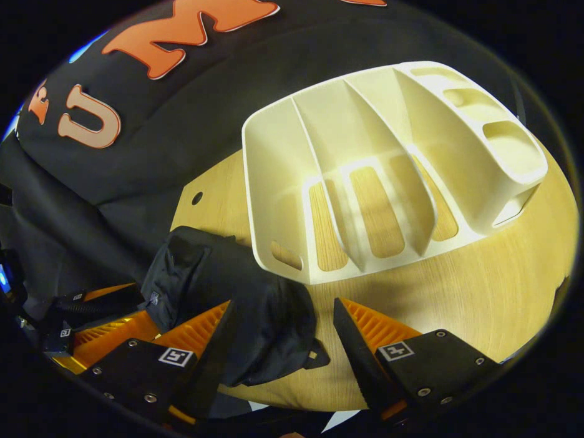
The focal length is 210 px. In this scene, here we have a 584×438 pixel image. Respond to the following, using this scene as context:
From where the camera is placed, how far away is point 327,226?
0.314 m

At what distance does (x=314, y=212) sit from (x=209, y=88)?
0.442m

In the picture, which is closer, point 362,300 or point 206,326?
point 206,326

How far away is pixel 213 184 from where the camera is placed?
0.601m

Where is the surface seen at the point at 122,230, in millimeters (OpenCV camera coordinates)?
(-846, 59, 735)

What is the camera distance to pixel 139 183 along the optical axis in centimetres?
64.7

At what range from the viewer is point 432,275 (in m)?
0.190

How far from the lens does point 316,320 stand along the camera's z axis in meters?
0.234

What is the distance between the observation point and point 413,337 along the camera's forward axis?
0.068 m

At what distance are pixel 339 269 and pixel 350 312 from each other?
0.497ft

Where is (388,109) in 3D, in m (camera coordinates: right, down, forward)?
(0.151, -0.190, 0.237)

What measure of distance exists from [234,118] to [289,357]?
629 millimetres

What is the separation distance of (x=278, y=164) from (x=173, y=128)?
0.420 meters

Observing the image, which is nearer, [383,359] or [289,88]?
[383,359]

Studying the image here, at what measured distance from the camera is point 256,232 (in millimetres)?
211

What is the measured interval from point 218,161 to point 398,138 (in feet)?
2.077

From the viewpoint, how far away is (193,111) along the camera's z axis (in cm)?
43.5

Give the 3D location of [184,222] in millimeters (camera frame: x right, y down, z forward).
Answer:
(-351, 11, 592)

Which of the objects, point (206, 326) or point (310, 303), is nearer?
point (206, 326)

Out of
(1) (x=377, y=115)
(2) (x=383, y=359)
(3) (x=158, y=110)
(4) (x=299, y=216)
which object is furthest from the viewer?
(3) (x=158, y=110)

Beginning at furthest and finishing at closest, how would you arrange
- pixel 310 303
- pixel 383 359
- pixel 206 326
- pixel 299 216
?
pixel 299 216, pixel 310 303, pixel 206 326, pixel 383 359

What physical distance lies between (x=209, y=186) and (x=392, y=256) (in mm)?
576

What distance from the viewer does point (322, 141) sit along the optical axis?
0.302 metres
